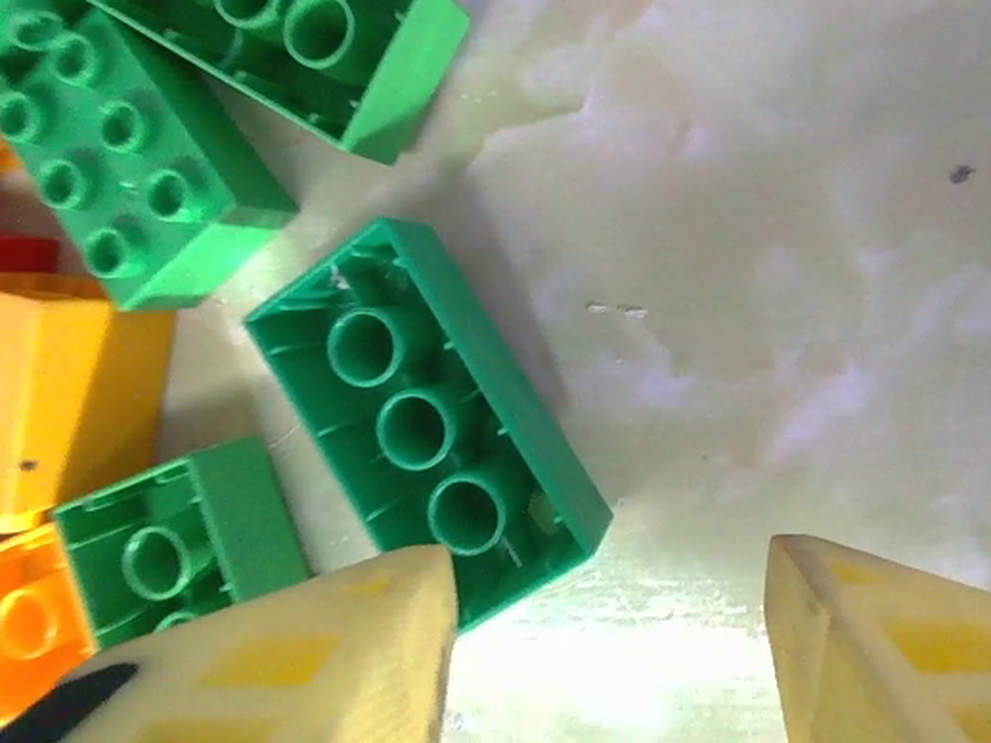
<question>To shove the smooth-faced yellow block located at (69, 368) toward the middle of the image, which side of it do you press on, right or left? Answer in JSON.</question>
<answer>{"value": "left"}</answer>
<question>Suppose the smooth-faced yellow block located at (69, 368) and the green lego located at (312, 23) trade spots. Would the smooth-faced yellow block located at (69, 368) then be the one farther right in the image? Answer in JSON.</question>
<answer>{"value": "yes"}</answer>
